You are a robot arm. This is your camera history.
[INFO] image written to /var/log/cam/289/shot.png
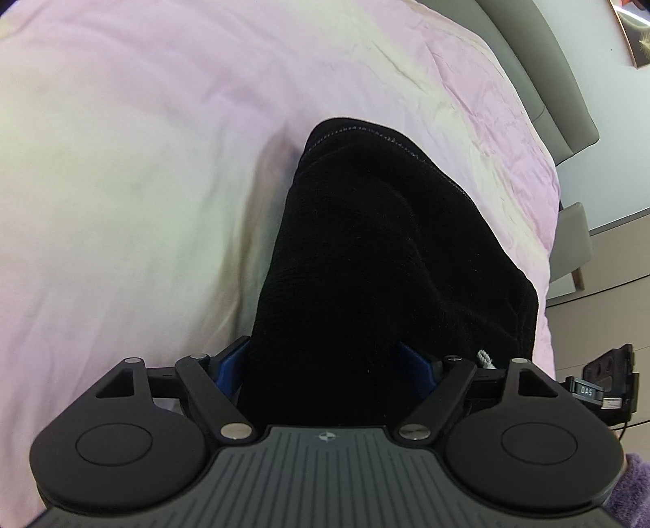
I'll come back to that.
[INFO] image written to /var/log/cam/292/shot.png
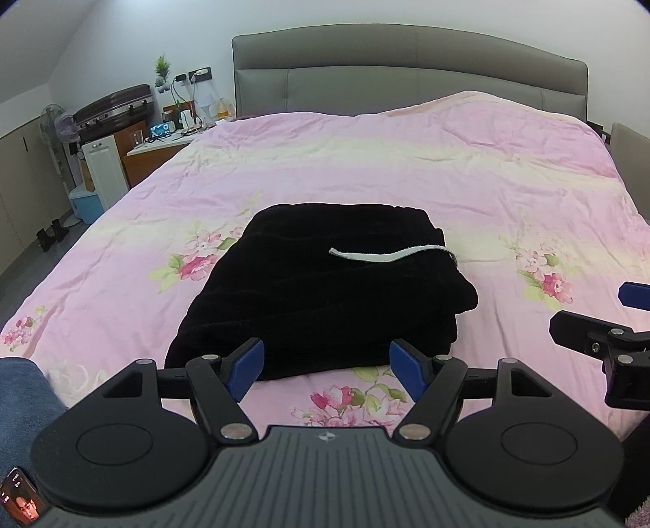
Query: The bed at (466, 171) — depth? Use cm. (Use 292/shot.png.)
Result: 67.5cm
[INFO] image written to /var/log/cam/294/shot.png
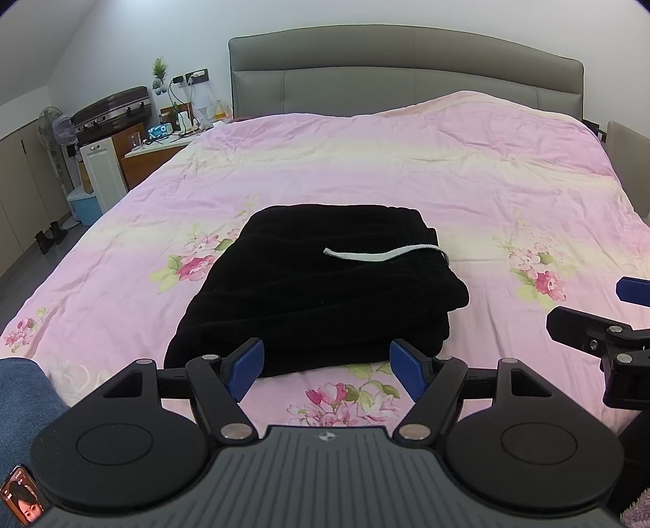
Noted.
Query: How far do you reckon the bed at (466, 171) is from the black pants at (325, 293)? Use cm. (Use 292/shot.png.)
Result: 58.4cm
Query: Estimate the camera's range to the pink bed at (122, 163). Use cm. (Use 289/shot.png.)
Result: 10.8cm
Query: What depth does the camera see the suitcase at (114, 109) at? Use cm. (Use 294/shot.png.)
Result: 127.4cm
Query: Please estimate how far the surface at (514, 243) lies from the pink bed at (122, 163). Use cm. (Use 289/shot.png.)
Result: 62.9cm
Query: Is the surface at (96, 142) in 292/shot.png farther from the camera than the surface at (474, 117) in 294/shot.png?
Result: yes
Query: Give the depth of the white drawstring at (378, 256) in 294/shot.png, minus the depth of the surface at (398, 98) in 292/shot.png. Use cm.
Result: -81.3cm
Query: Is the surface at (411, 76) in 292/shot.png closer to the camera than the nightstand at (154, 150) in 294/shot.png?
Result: yes
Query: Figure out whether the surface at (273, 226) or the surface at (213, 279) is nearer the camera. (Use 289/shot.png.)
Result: the surface at (213, 279)
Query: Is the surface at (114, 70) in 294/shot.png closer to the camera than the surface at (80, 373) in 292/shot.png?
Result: no
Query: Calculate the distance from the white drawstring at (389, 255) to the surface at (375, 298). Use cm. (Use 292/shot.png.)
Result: 7.6cm
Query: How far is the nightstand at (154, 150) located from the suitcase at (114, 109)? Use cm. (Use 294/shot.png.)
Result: 46.4cm
